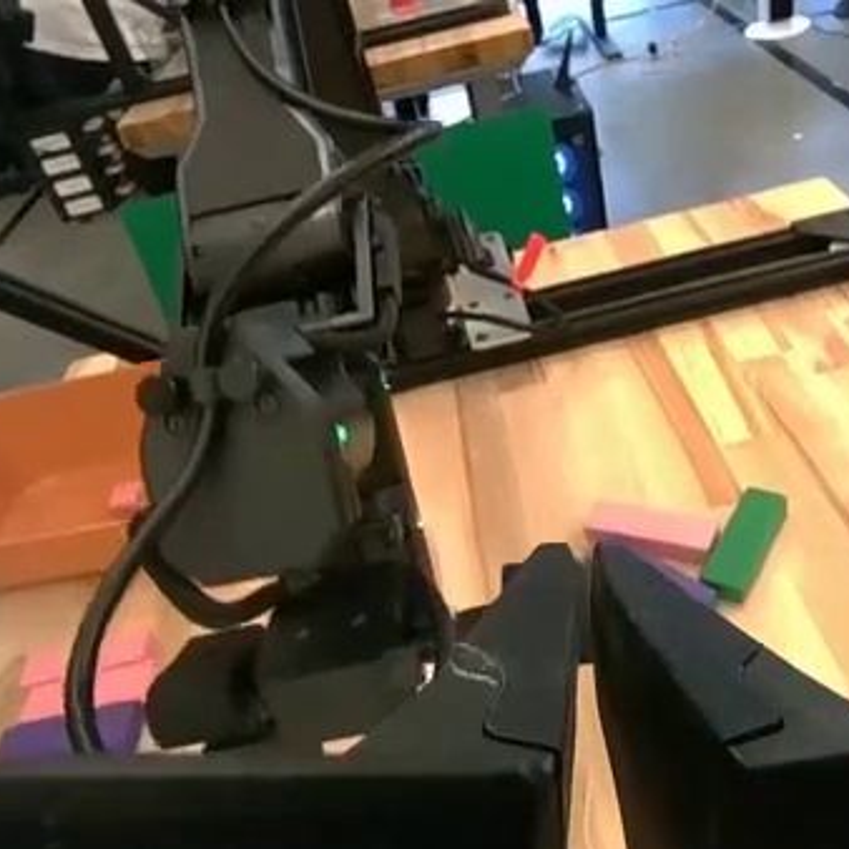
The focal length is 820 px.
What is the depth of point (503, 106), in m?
1.617
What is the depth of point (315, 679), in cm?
26.6
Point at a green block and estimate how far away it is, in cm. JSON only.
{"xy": [742, 543], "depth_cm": 45.1}
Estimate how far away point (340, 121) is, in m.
0.309
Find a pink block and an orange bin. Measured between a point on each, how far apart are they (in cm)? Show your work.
Pink block: at (669, 536), depth ≈ 46.5 cm
Orange bin: at (33, 453), depth ≈ 62.5 cm
Difference across the image ≈ 46.0 cm
Depth difference = 62.5 - 46.5 = 16.0 cm
Distance = √(difference across the image² + depth difference²) = √(46.0² + 16.0²) = 48.7 cm
